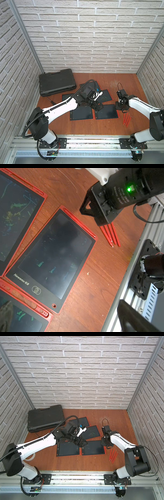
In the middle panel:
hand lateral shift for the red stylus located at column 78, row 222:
right by 3.7 cm
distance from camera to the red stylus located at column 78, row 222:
31.0 cm
